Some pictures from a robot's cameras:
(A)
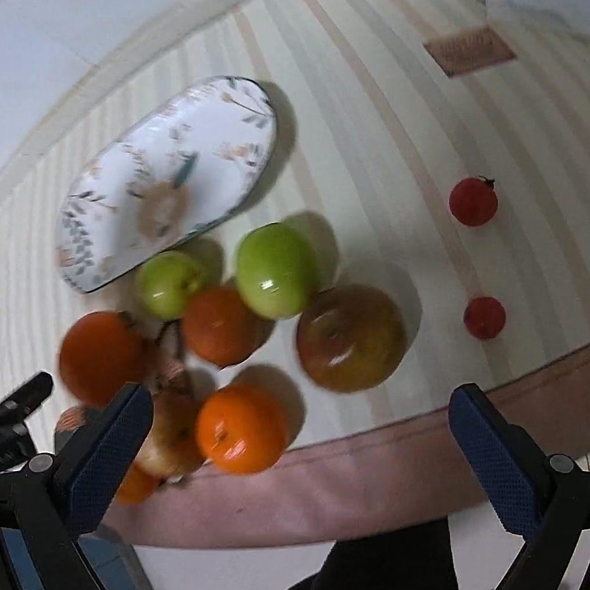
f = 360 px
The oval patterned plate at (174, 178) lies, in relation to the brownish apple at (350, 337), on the left side of it in the image.
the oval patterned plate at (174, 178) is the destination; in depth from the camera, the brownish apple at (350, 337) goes farther
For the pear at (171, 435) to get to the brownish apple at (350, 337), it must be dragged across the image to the right.
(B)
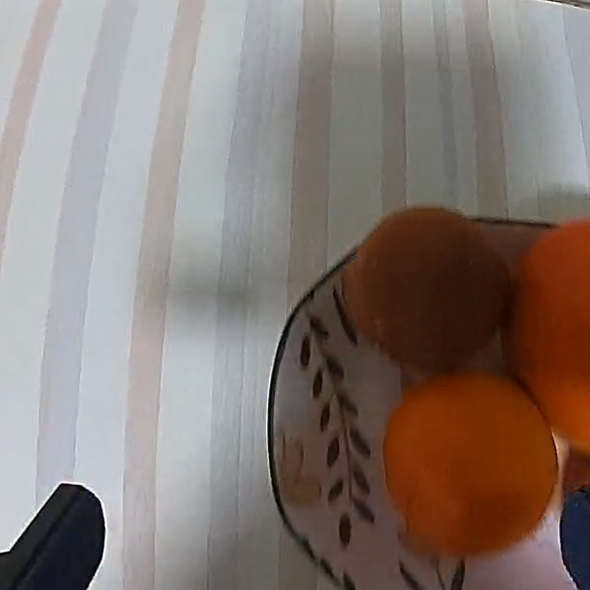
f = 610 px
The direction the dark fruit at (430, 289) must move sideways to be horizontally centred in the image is left.
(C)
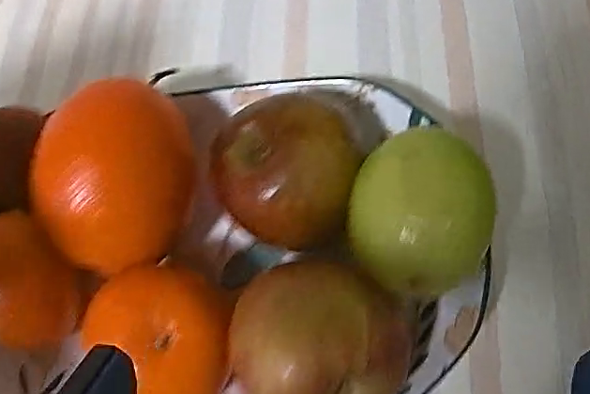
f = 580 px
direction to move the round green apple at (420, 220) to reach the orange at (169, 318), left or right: left
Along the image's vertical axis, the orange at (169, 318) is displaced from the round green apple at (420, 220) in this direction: down.
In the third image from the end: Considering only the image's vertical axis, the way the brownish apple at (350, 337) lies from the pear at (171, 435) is up.
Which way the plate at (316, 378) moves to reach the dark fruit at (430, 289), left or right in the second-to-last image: right.
